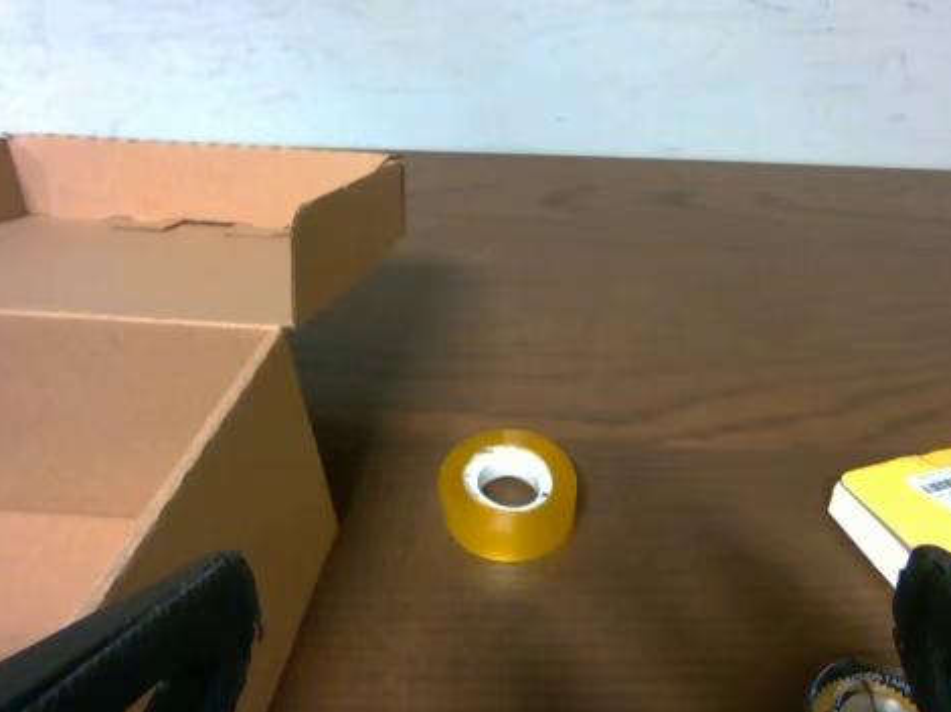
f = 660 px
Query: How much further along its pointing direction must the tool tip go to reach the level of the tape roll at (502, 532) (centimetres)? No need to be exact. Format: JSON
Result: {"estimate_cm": 13}
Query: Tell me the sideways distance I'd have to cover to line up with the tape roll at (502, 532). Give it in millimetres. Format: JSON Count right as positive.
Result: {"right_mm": -26}
